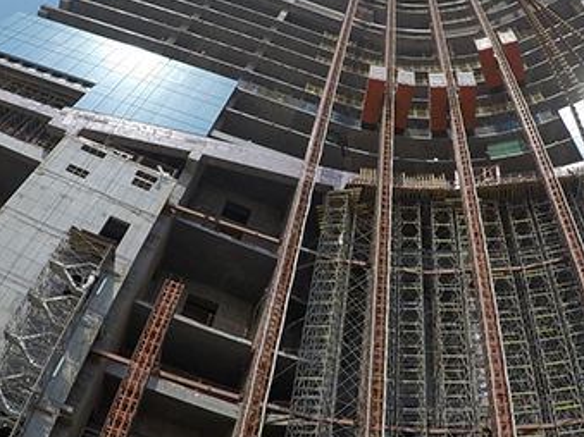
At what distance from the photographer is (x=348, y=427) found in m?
29.7

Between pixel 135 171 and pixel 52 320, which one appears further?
pixel 135 171

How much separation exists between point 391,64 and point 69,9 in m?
22.8

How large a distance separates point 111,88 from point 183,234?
11.9 m

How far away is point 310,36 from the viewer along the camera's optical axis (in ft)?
185

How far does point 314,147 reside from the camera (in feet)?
134

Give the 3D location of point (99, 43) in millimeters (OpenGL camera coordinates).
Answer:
(-12119, 11113, -47718)

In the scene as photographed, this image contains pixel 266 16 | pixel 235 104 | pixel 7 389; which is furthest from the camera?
pixel 266 16

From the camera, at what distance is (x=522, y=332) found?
32.7 metres

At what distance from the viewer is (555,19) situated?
51.5 metres

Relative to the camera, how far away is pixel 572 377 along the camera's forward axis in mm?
30505

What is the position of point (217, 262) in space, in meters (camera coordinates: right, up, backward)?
(-3.58, -2.13, -36.97)

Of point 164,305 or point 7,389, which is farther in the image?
point 164,305

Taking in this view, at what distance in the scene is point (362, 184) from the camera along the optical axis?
39244 millimetres

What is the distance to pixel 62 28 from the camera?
160 feet

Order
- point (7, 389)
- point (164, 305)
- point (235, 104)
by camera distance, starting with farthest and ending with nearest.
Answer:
point (235, 104), point (164, 305), point (7, 389)

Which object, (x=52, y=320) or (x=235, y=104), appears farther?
(x=235, y=104)

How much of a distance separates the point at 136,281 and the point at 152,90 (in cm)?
1521

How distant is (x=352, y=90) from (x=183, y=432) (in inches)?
1057

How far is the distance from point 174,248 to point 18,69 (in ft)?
52.0

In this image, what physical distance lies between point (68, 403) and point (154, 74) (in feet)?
75.5

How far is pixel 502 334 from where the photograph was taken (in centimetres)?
3265

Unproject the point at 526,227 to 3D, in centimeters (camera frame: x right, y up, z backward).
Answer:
(1272, -52, -3907)
